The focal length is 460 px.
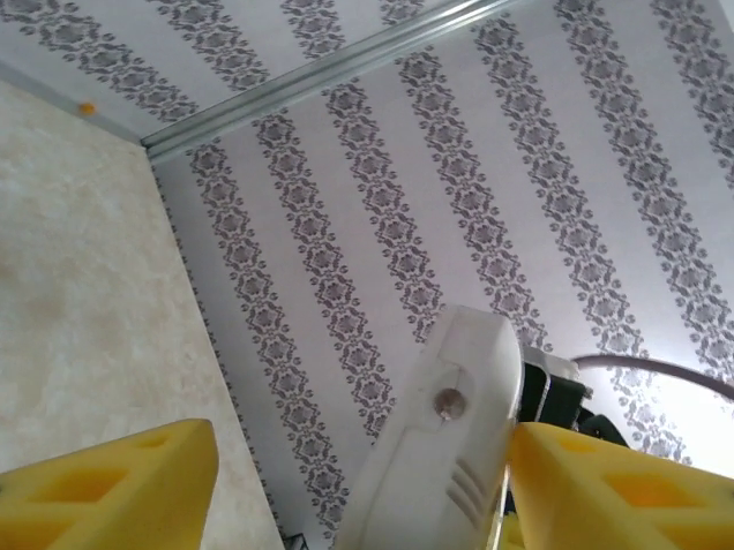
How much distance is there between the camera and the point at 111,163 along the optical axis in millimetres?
634

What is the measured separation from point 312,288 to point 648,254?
0.547 m

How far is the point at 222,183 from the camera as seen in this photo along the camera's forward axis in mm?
806

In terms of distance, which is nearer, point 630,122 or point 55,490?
point 55,490

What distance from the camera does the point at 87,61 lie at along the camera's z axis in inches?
22.39

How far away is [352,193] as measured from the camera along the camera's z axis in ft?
2.555

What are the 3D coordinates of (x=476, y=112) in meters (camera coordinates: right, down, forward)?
(0.181, -0.271, 0.758)

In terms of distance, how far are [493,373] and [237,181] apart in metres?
0.784

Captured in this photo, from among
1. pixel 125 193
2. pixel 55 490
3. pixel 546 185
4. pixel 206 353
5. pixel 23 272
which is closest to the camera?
pixel 55 490

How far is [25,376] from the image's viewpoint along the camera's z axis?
380 mm

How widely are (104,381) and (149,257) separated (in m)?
0.221

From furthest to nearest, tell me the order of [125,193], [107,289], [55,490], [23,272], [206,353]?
[206,353], [125,193], [107,289], [23,272], [55,490]

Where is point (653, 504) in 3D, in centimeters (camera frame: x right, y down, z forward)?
(4.6, 3.6, 7.2)

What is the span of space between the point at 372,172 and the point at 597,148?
0.366 m

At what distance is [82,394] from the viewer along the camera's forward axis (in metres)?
0.432

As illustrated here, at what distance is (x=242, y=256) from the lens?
799mm

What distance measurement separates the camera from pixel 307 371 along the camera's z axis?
0.780m

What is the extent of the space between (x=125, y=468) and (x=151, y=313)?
1.905 ft

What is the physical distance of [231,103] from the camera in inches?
30.65

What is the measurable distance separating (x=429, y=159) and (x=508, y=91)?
16.9 centimetres

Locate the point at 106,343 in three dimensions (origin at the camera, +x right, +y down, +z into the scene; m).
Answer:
(-0.286, 0.075, 0.491)

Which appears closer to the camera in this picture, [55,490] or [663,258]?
[55,490]

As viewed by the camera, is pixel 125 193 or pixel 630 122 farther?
pixel 630 122
